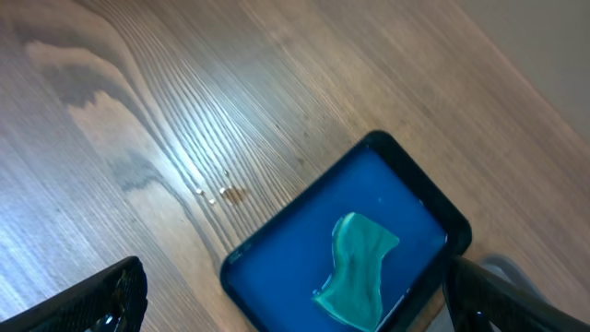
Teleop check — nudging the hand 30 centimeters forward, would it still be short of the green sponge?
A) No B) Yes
A)
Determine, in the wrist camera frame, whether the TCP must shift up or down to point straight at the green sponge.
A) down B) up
A)
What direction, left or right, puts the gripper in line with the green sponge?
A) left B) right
B)
